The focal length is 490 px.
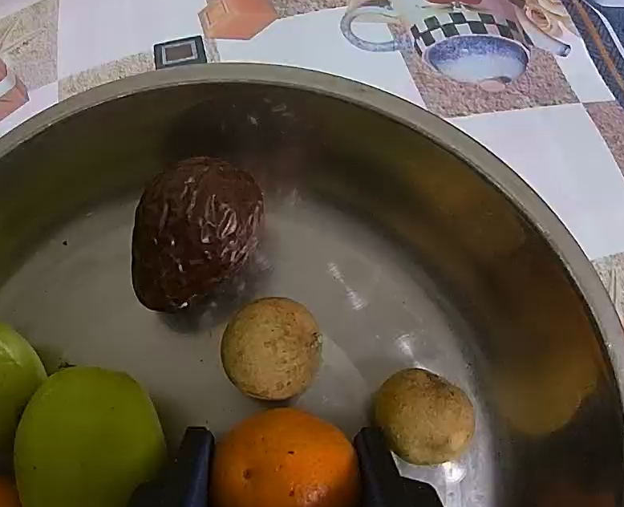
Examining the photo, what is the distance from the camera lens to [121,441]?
9.8 cm

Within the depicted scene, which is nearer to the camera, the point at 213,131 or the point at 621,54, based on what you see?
the point at 213,131

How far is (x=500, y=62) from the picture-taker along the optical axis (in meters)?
0.174

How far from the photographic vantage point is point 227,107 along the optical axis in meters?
0.139

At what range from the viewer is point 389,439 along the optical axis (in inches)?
4.59

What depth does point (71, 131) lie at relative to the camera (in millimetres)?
135

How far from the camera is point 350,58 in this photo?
0.175 metres

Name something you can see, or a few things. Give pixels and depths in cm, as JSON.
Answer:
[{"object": "steel bowl", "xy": [281, 73], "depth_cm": 13.5}]

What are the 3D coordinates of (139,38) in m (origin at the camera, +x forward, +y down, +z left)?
(0.180, -0.090, 0.068)

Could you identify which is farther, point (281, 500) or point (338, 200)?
point (338, 200)

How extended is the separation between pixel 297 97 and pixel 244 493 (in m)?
0.103

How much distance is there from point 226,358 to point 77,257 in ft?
0.228

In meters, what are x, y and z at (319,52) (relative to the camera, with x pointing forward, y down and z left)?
(0.176, -0.076, -0.004)

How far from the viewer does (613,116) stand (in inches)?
6.52

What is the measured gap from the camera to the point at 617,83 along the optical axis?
17.1cm

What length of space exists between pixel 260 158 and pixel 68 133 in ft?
0.197

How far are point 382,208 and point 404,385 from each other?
50mm

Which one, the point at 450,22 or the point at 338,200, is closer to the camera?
the point at 338,200
